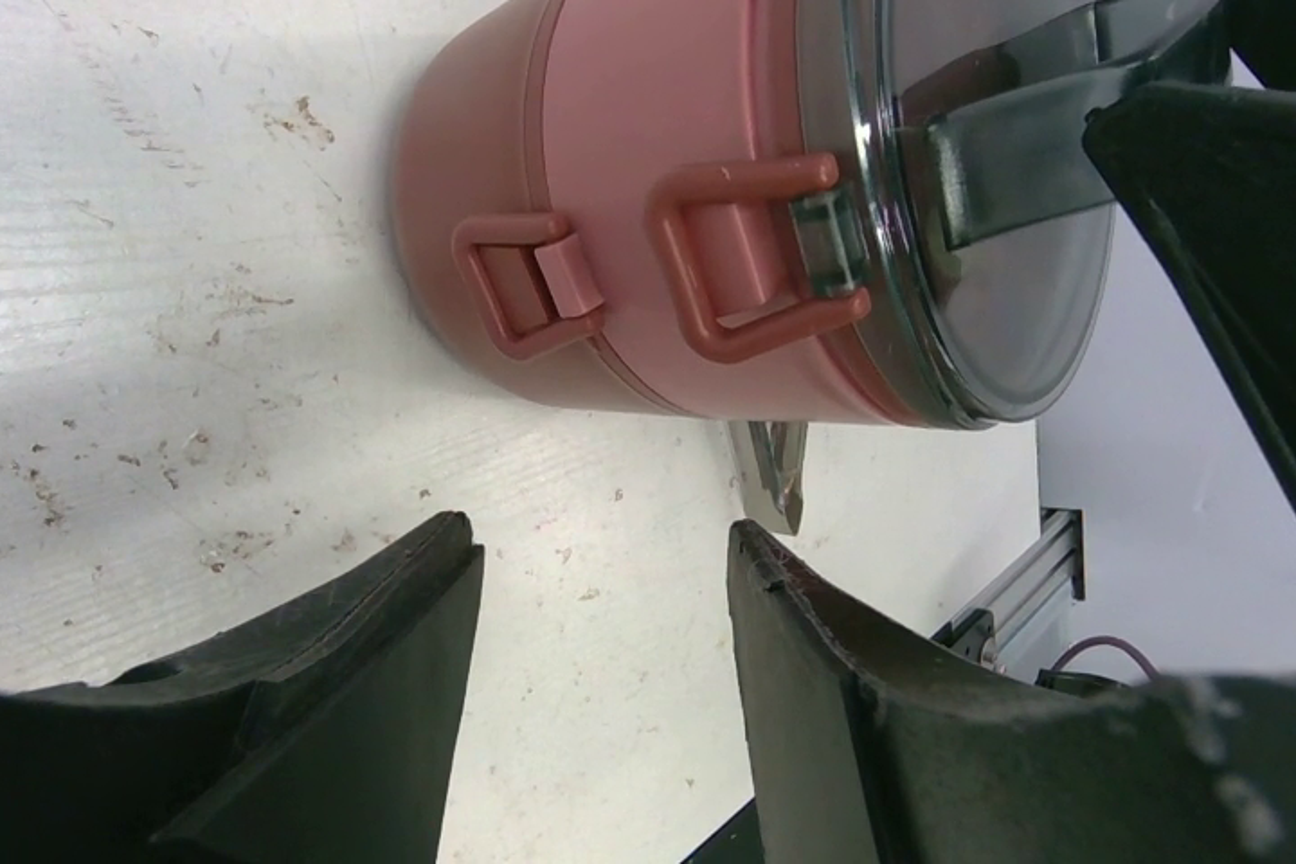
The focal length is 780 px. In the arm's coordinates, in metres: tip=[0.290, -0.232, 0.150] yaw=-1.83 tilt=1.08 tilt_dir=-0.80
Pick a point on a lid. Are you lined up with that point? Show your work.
Lid: at (951, 85)
Where the gripper would land if lowered straight down: (310, 484)
Error right in the picture ≈ 0.045 m
Error up in the picture ≈ 0.084 m
Picture right, in the arm's axes = (cos(yaw), sin(yaw)) = (cos(-1.83), sin(-1.83)) = (-0.256, -0.967)
Picture up, in the arm's axes = (-sin(yaw), cos(yaw)) = (0.967, -0.256)
Move = error right * picture right + error up * picture up = 0.045 * (-0.256, -0.967) + 0.084 * (0.967, -0.256) = (0.070, -0.065) m
Target = tip + move = (0.290, -0.232) + (0.070, -0.065) = (0.360, -0.297) m
Distance to move = sqrt(0.070^2 + (-0.065)^2) = 0.096 m
Lined up (within 0.02 m)? 0.096 >= 0.02, so no
